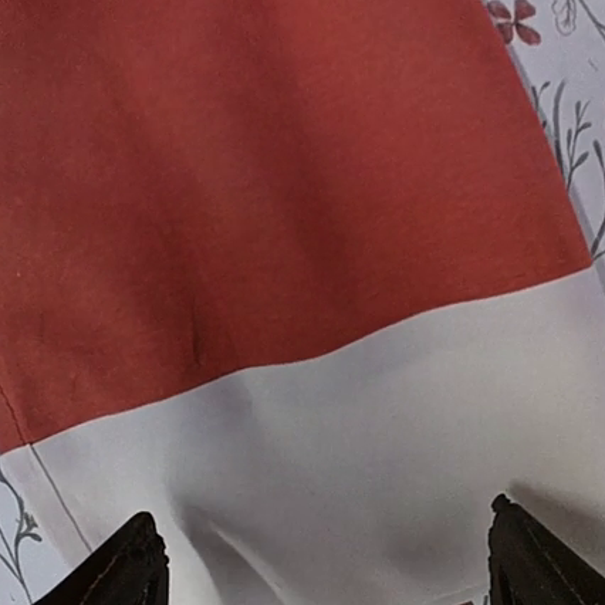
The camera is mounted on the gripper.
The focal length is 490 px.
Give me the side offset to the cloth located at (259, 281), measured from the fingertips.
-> Left 0.014 m
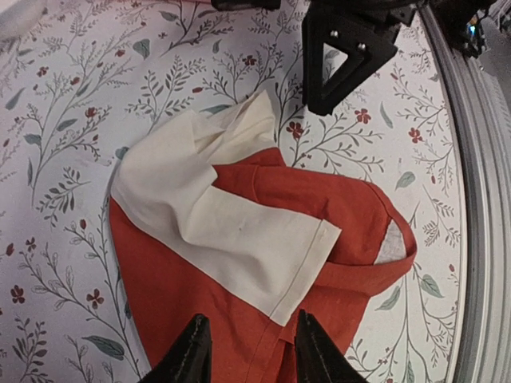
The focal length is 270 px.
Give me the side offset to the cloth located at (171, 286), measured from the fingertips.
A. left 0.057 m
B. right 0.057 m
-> A
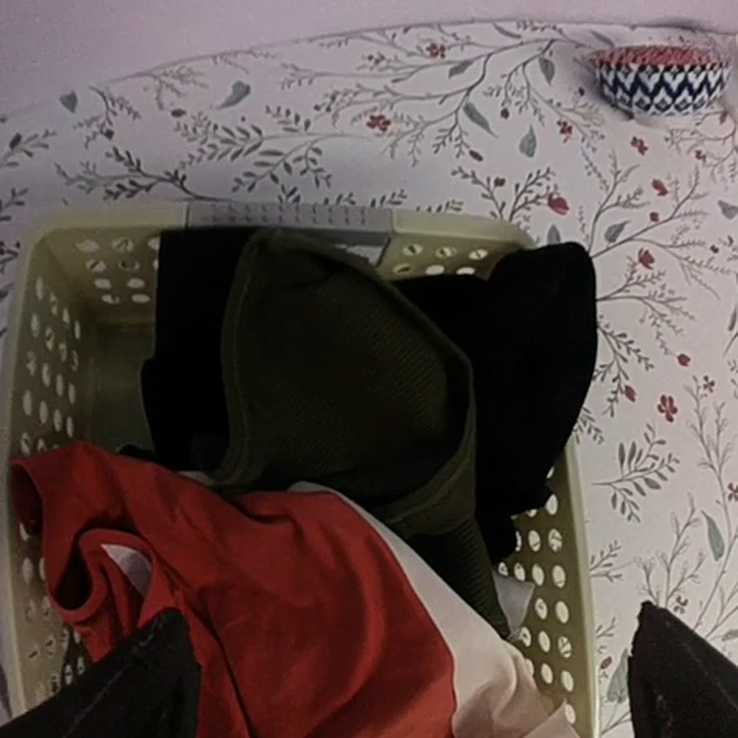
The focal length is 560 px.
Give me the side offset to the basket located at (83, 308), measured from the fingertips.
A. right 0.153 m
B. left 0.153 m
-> B
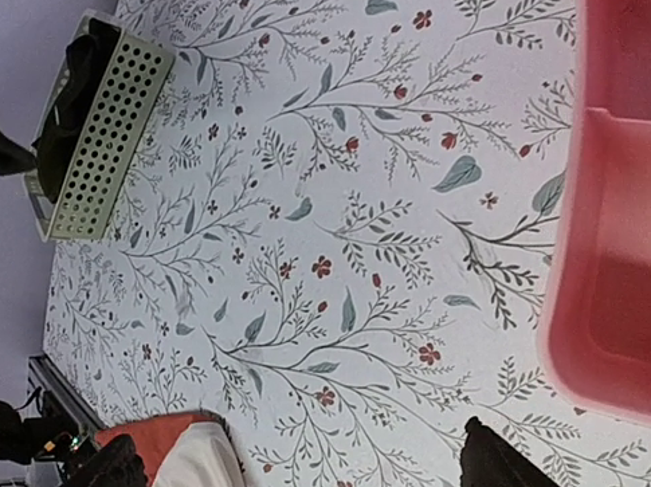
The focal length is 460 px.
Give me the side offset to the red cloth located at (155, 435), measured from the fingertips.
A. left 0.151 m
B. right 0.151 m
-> A
